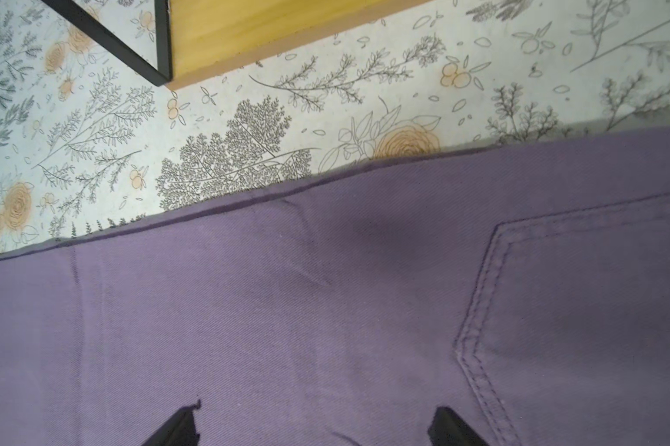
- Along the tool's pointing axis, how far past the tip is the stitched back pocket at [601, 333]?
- Around 5.1 cm.
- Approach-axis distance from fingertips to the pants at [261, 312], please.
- Around 9.9 cm.
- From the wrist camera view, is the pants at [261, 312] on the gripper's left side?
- Yes.
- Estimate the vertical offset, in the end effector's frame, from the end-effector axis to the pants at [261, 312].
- Down 3.3 cm.
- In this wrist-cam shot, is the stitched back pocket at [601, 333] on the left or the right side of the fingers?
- Right.
